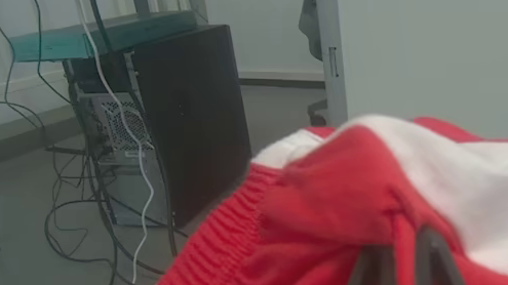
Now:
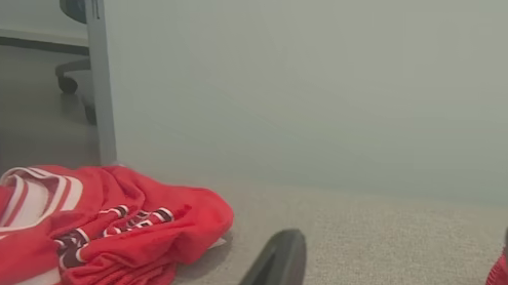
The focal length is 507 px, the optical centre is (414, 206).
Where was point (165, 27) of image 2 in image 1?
[400, 80]
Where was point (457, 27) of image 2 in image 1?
out of view
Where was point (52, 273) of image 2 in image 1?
out of view
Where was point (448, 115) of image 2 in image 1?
out of view
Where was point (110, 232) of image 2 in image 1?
out of view
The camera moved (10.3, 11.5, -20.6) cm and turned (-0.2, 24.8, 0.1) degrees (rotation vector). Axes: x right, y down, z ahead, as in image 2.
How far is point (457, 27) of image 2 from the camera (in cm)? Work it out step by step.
Match in image 1: out of view, so can't triangulate
Depth by eye ≈ 74.7 cm
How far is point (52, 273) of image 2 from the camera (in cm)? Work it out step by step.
Match in image 1: out of view, so can't triangulate
Depth by eye ≈ 28.9 cm
